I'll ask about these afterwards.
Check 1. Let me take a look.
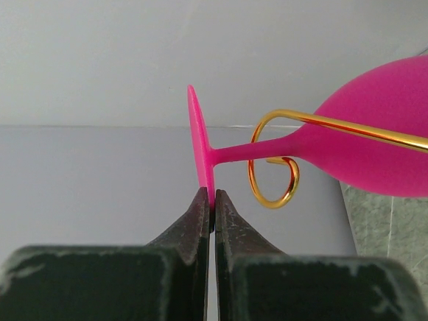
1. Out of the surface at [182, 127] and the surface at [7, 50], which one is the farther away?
surface at [182, 127]
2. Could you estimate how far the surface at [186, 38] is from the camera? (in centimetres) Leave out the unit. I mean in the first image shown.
29.5
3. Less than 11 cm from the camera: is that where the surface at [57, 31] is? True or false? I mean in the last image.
False.
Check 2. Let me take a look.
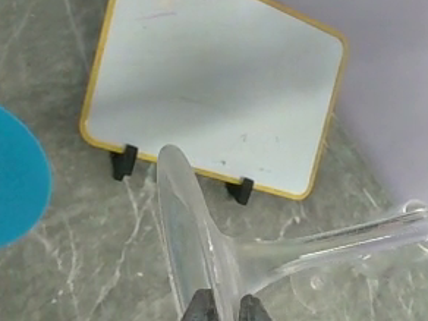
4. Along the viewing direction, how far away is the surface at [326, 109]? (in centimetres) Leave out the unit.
72.4
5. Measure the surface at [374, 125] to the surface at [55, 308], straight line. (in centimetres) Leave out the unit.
58.0
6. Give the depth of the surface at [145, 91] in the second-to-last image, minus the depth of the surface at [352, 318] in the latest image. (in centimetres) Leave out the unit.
-31.9
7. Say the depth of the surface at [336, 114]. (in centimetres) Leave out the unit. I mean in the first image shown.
14.3
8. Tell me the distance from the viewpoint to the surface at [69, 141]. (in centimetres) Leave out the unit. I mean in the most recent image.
61.4
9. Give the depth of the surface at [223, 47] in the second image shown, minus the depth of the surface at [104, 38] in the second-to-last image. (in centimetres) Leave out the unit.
37.3
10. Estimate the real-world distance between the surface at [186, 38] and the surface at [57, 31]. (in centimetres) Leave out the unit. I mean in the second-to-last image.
12.0
